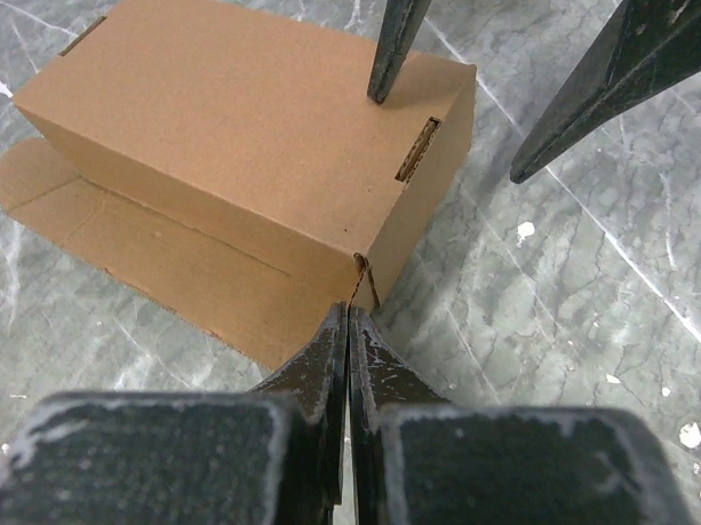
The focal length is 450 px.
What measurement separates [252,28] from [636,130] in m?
0.18

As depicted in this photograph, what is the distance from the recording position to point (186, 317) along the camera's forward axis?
0.620ft

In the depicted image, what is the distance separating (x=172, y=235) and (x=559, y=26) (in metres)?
0.23

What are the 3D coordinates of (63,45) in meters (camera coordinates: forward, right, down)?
(0.303, -0.195, -0.147)

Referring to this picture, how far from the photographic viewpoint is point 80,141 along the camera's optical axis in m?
0.18

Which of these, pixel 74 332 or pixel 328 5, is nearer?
pixel 74 332

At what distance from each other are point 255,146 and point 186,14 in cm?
9.3

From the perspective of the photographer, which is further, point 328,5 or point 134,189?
point 328,5

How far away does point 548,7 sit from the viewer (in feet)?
0.82

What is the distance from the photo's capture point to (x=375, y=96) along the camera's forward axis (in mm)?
161

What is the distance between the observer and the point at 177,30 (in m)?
0.20

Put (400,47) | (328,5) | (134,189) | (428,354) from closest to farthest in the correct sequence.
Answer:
(400,47), (428,354), (134,189), (328,5)

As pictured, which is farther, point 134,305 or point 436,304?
point 134,305

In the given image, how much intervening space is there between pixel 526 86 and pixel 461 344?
0.14 m

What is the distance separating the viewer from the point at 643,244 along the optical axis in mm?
183

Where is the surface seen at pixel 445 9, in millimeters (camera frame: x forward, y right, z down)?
(262, 56, -149)

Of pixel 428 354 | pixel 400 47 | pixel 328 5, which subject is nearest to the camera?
pixel 400 47

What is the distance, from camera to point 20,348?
20.7 centimetres

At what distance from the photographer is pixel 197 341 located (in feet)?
0.64

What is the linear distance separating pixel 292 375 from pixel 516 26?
0.24 m

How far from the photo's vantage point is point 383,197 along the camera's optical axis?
0.487 feet

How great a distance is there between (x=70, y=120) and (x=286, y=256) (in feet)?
0.36

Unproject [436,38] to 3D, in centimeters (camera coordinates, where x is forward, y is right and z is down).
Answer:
(25.2, 4.9, -12.7)
